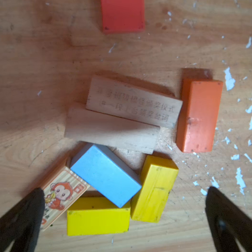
**my fingertips and the orange block at 199,114: how far apart (centimeters)? No need to be exact.**
9 centimeters

